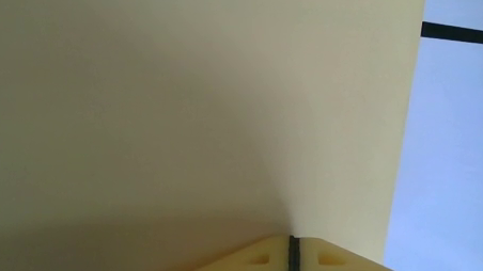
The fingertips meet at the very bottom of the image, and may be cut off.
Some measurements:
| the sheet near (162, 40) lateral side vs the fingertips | Left |
